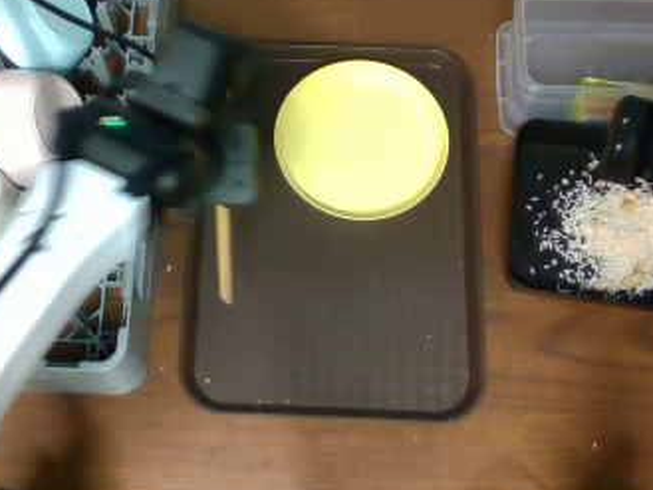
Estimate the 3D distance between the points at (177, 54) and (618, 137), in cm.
34.4
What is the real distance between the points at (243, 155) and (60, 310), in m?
0.248
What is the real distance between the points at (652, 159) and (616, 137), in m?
0.035
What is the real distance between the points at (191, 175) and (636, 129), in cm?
35.0
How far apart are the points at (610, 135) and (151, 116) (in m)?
0.352
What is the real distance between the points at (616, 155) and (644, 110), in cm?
4.2
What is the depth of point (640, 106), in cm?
69.4
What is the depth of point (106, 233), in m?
0.503
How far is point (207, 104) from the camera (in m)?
0.608
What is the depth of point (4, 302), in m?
0.461
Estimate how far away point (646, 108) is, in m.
0.694
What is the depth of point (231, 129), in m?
0.703
